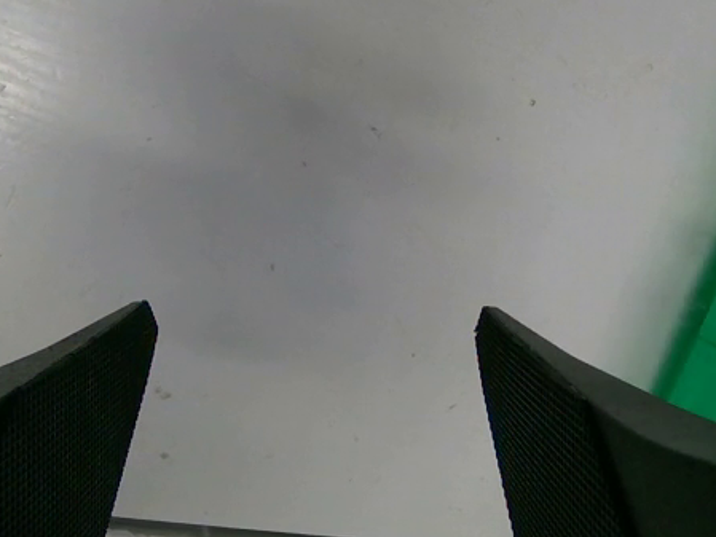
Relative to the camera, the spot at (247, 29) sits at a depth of 232 mm.
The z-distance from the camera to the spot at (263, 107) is 249 mm.
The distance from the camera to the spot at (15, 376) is 96 mm.
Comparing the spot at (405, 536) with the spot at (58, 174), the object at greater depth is the spot at (405, 536).
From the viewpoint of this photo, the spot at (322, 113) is 258 mm away.
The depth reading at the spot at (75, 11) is 211 mm.
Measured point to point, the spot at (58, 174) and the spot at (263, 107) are 84 mm apart.
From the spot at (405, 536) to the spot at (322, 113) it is 287 mm.
